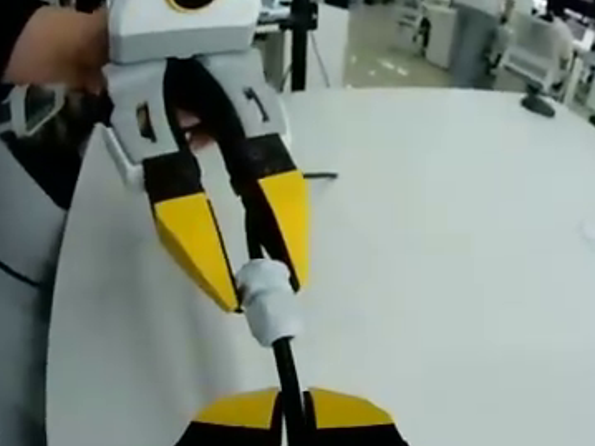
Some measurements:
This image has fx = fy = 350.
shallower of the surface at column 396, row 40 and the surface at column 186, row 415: surface at column 186, row 415
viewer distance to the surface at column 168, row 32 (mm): 137
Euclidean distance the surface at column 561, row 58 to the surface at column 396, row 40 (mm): 2461
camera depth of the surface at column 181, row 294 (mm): 260
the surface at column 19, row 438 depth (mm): 149
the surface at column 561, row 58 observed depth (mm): 1978
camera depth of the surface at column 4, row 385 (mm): 164
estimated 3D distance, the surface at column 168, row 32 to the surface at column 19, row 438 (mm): 273
